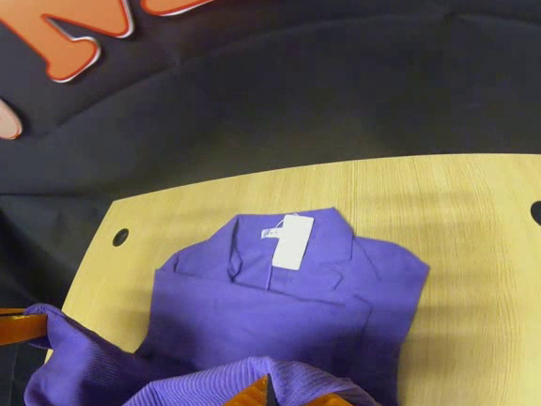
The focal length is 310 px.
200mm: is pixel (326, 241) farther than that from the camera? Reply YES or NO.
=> YES
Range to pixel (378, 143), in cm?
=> 46.2cm
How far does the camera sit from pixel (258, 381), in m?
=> 0.116m
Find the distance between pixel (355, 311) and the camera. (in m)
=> 0.331m
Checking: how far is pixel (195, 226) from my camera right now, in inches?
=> 22.5in
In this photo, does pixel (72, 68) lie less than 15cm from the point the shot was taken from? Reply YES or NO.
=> NO
